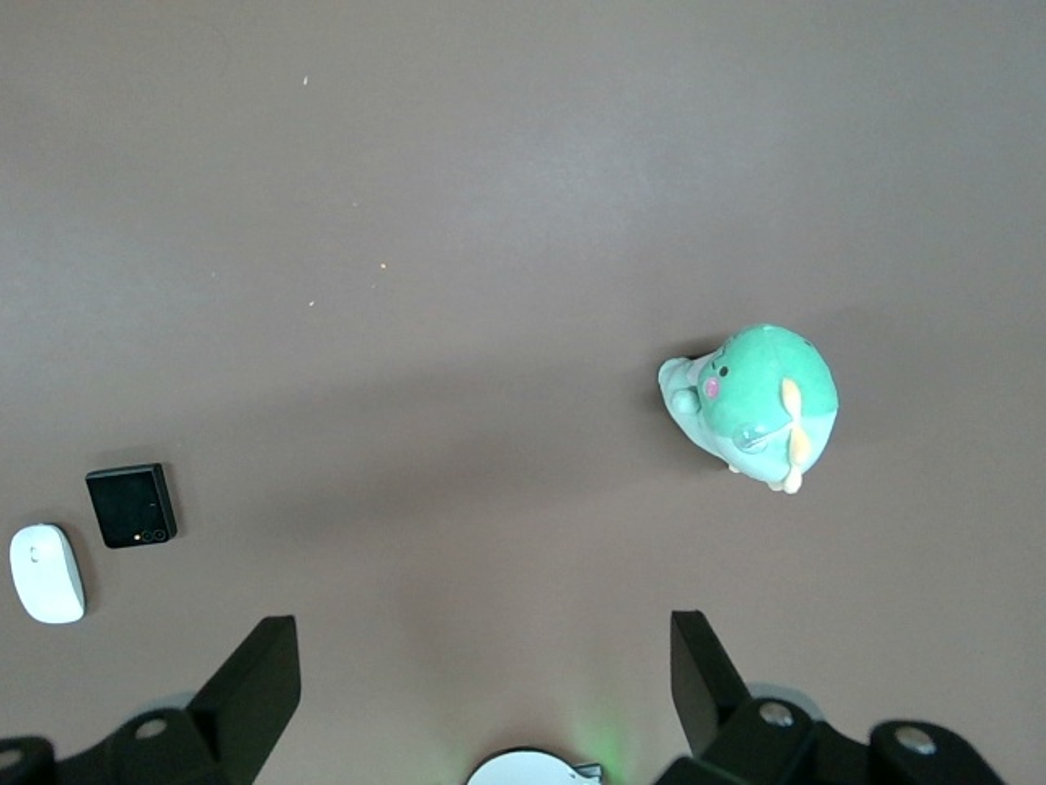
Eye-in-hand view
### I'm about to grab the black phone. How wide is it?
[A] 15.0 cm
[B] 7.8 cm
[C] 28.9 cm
[B] 7.8 cm

